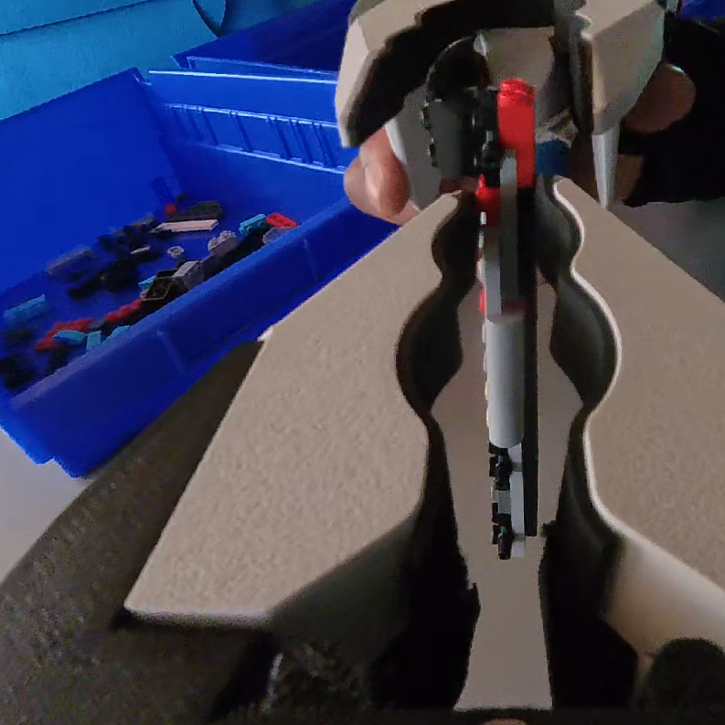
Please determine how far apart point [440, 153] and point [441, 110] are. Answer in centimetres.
0.8cm
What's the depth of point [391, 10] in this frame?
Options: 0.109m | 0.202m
0.202m
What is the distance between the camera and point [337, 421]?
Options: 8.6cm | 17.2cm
8.6cm
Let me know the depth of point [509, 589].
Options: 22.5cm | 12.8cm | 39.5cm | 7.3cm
22.5cm
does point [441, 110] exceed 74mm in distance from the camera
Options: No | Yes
Yes
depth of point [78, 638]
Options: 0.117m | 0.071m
0.071m
